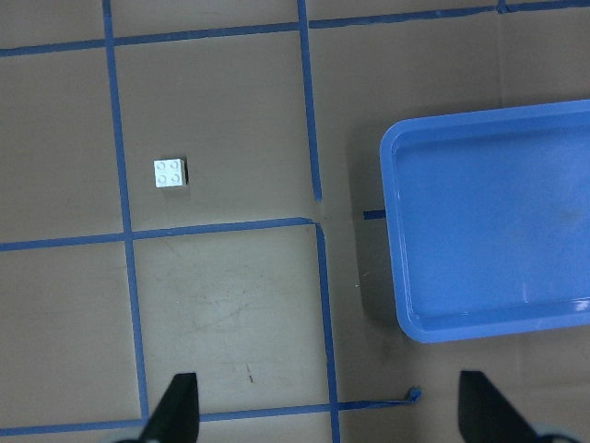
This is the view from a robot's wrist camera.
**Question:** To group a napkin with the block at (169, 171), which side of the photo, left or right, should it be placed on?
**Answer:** left

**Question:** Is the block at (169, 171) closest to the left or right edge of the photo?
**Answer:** left

